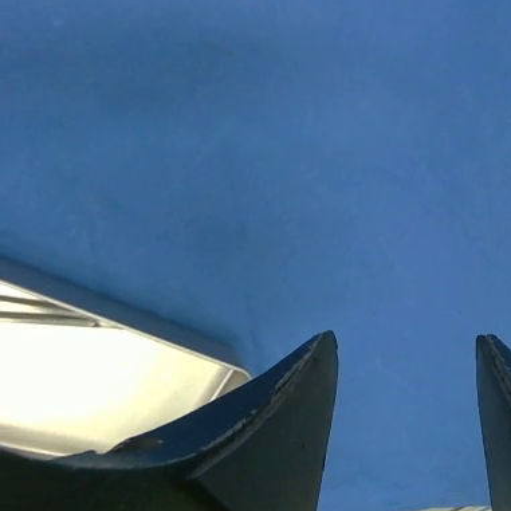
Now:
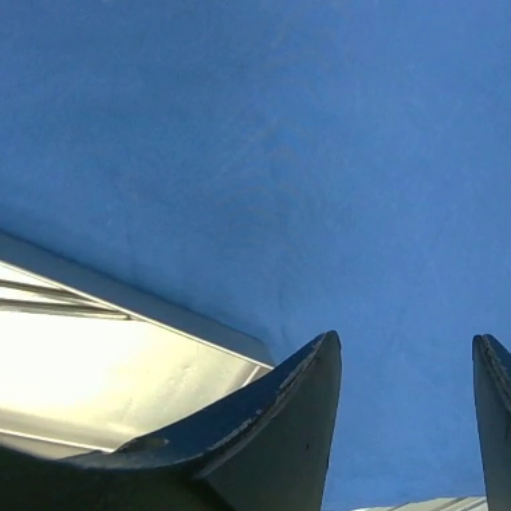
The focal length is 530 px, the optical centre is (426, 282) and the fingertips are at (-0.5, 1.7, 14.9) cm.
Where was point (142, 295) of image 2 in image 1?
[108, 302]
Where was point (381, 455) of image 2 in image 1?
[369, 463]
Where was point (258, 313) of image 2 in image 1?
[226, 318]
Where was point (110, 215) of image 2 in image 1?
[73, 225]
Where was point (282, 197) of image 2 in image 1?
[242, 204]
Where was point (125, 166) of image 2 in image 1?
[86, 179]
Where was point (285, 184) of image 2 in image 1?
[243, 191]
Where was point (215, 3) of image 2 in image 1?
[164, 28]
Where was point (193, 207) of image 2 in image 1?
[155, 215]
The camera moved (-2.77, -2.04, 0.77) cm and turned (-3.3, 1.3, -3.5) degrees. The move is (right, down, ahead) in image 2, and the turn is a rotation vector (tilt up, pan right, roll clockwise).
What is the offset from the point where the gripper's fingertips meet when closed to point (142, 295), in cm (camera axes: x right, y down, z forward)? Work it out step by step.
Match in image 1: (108, 302)
Lens distortion: small
With the camera's turn undone = (108, 302) rotated by (3.3, -1.3, 3.5) degrees = (92, 251)
Disparity in x = 92 - 142 = -50 px
Pixels from centre = 92 - 426 = -334 px
Depth = (focal length × move right - pixels from centre × move ahead) / disparity = (530 × (-2.77) - (-334) × 0.77) / (-50) = (-1468.1 - (-257.18)) / (-50) = -1210.92 / (-50) = 24.2 cm
Right of the camera = (x - centre x) × depth / focal length = (142 - 426) × 24.2 / 530 = -13.0 cm
Down from the camera = (y - centre y) × depth / focal length = (295 - 282) × 24.2 / 530 = 0.6 cm
Offset = (right, down, depth) - fingertips = (-13.0, 0.6, 24.2) - (-0.5, 1.7, 14.9) = (-12.5, -1.1, 9.3) cm
If I closed now, would that point be between the fingertips? no
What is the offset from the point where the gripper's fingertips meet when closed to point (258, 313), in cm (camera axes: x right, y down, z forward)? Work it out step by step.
Match in image 1: (226, 318)
Lens distortion: small
With the camera's turn undone = (226, 318) rotated by (3.3, -1.3, 3.5) degrees = (212, 275)
Disparity in x = 212 - 258 = -46 px
Pixels from centre = 212 - 426 = -214 px
Depth = (focal length × move right - pixels from centre × move ahead) / disparity = (530 × (-2.77) - (-214) × 0.77) / (-46) = (-1468.1 - (-164.78)) / (-46) = -1303.32 / (-46) = 28.3 cm
Right of the camera = (x - centre x) × depth / focal length = (258 - 426) × 28.3 / 530 = -9.0 cm
Down from the camera = (y - centre y) × depth / focal length = (313 - 282) × 28.3 / 530 = 1.7 cm
Offset = (right, down, depth) - fingertips = (-9.0, 1.7, 28.3) - (-0.5, 1.7, 14.9) = (-8.5, 0.0, 13.4) cm
If I closed now, would that point be between the fingertips? no
